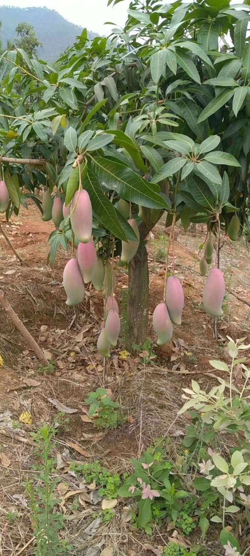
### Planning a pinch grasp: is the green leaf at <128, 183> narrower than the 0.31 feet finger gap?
Yes

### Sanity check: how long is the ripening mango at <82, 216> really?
0.4 feet

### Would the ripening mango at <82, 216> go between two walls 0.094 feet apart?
No

